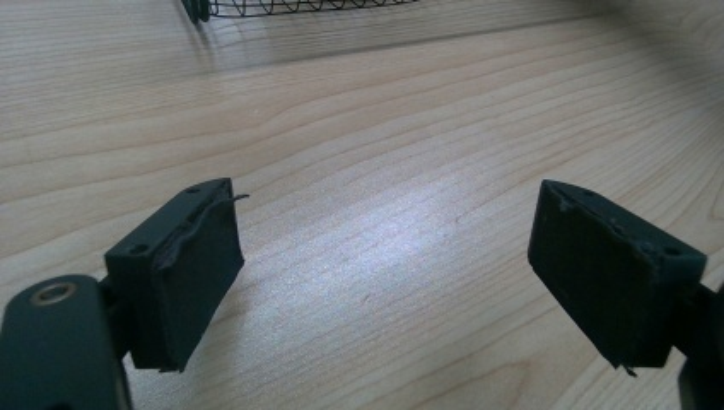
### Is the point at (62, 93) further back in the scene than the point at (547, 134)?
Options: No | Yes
No

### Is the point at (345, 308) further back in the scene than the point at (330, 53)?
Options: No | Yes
No

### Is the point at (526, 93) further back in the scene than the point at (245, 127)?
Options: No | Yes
Yes

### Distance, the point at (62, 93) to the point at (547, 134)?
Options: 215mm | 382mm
215mm

